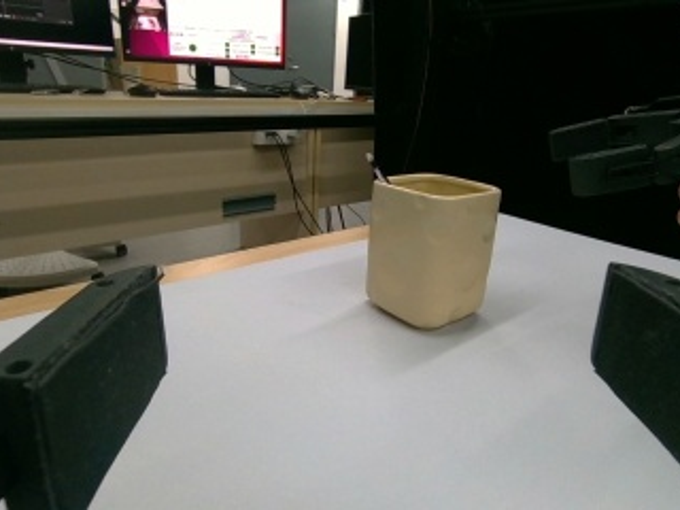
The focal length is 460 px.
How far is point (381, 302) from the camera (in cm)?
38.8
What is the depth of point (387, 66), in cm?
142.4
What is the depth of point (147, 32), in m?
1.60
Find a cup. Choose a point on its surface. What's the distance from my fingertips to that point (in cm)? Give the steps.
Where the fingertips would meet: at (367, 285), depth ≈ 11.4 cm
Cup: at (430, 249), depth ≈ 33.7 cm
Forward = object depth - fingertip depth = 33.7 - 11.4 = 22.3 cm
Right of the fingertips ≈ 6.5 cm
Down from the fingertips ≈ -1.1 cm
Total distance = √(forward² + right² + down²) = √(22.3² + 6.5² + (-1.1)²) = 23.3 cm
